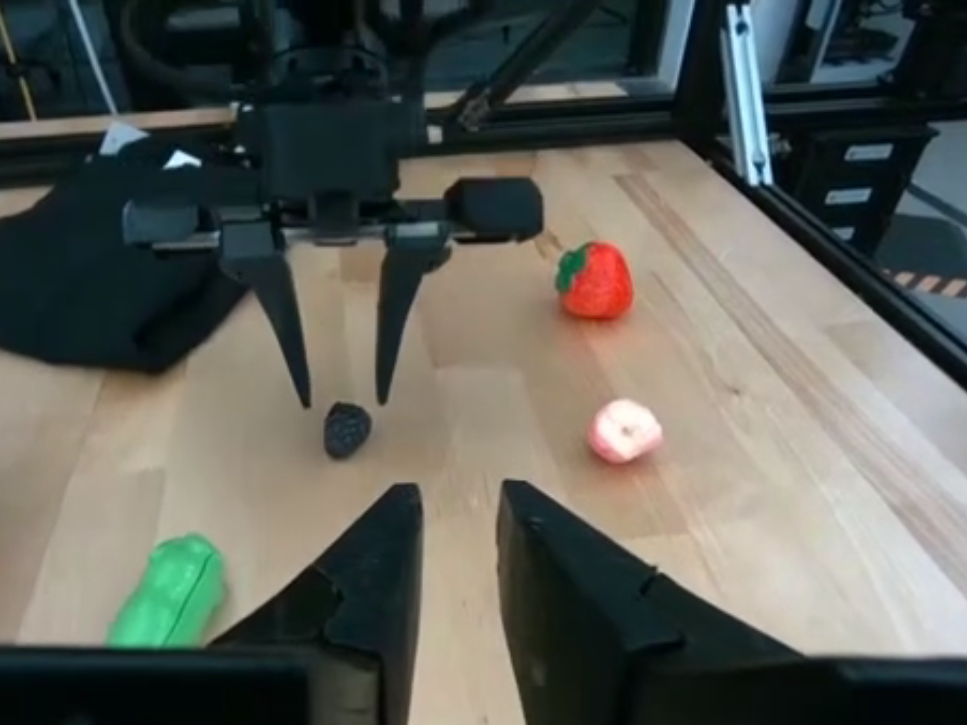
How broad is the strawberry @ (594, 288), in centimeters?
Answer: 4.4 centimeters
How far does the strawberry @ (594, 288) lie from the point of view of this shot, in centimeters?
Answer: 40.6 centimeters
